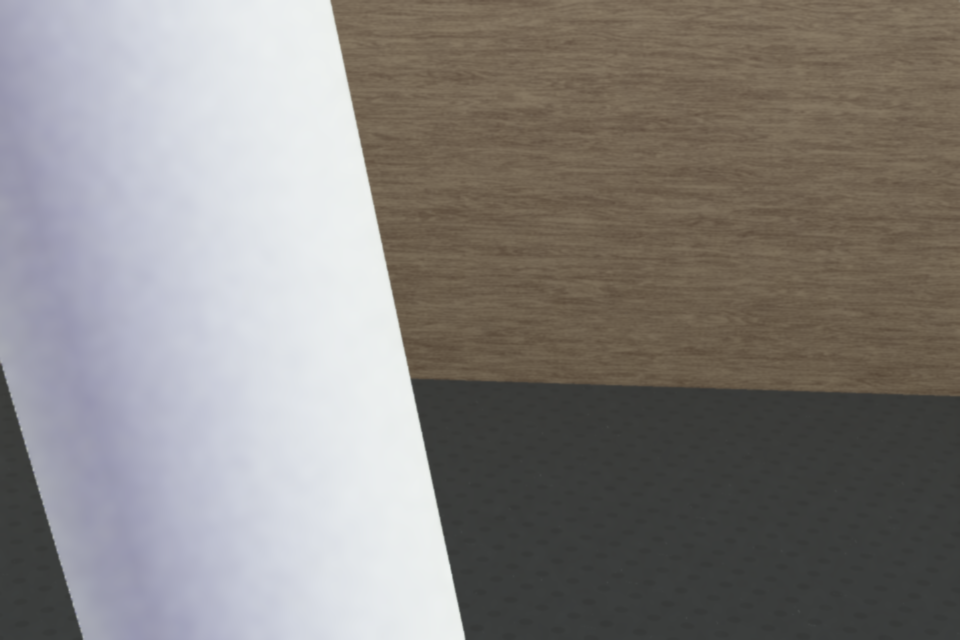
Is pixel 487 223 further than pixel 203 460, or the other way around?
pixel 487 223

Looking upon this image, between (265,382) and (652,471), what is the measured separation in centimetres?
277.7

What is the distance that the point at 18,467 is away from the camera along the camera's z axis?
9.985 feet

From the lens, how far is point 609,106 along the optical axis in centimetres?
334.7

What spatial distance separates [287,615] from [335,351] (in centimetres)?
5.2

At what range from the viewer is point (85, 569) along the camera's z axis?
33.0 cm

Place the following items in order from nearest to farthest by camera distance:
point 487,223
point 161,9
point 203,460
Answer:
point 161,9
point 203,460
point 487,223

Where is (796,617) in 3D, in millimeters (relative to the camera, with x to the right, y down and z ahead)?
(469, 441, 2500)

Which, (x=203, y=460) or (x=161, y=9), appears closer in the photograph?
(x=161, y=9)

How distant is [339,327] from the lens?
12.55 inches

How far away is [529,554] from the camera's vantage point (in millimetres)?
2705

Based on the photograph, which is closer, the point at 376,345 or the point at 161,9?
the point at 161,9

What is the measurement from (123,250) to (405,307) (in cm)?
320.3

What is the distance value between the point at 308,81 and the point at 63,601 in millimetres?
2345

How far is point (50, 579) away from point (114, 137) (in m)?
2.427

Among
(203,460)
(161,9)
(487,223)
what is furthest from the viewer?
(487,223)

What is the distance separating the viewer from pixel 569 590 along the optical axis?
258.1 centimetres

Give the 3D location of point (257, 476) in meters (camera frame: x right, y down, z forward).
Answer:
(-0.041, 0.029, 0.313)

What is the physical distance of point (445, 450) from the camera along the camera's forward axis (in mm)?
3143

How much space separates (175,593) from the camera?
12.62 inches

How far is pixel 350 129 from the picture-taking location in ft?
1.078

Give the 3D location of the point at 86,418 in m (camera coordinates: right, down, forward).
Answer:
(-0.073, 0.018, 0.311)

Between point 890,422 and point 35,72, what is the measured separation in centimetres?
315.8
